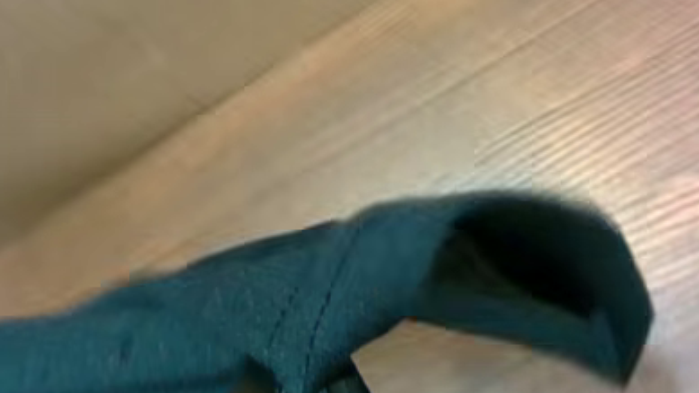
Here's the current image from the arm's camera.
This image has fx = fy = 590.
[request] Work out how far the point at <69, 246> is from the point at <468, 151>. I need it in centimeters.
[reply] ~54.2 cm
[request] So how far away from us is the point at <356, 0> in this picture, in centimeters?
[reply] ~71.8 cm
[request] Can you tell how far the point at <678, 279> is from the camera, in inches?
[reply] ~20.1 in
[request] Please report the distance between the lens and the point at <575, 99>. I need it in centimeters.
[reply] ~59.3 cm
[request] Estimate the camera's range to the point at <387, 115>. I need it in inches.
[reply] ~26.2 in
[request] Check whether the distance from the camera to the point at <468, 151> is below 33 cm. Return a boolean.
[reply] false
